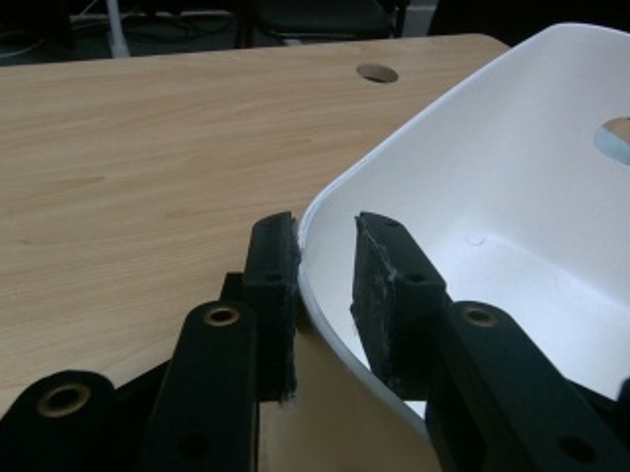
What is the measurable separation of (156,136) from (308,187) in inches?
5.42

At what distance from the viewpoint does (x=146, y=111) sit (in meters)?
0.380

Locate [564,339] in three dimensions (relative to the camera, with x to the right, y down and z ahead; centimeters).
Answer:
(14.4, 6.0, 25.7)

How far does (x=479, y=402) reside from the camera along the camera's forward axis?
0.059 m

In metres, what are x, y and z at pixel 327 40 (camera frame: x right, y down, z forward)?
(0.030, -0.493, 1.078)

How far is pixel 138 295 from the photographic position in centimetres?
24.5

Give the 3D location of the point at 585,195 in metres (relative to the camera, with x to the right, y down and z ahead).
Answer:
(0.163, -0.024, 0.269)

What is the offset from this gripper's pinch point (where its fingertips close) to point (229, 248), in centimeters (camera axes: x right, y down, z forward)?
(-5.9, 0.1, 16.7)

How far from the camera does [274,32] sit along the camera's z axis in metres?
1.042

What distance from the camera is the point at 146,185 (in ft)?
1.022

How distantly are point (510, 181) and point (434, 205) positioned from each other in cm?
7.3

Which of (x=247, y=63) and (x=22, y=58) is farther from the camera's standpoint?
(x=22, y=58)

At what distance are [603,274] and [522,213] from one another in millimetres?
59

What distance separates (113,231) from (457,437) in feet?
0.864

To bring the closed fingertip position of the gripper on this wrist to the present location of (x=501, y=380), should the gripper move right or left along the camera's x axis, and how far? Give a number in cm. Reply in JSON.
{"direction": "right", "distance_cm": 2.3}

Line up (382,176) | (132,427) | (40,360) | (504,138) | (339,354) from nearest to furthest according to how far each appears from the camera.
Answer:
(132,427)
(339,354)
(382,176)
(40,360)
(504,138)

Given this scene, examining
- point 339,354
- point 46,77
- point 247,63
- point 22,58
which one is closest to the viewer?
point 339,354

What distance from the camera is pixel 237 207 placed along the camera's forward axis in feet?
1.017

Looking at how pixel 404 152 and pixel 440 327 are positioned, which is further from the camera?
pixel 404 152

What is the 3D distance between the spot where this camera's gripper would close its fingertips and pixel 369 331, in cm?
2.7

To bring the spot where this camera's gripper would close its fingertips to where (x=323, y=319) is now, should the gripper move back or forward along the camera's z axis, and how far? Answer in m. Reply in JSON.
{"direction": "back", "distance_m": 0.024}

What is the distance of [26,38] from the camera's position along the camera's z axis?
1622 mm

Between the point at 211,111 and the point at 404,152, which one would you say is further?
the point at 211,111

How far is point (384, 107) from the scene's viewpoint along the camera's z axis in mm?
448

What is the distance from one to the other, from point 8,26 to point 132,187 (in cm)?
181.8

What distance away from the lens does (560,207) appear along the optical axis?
27.7 centimetres
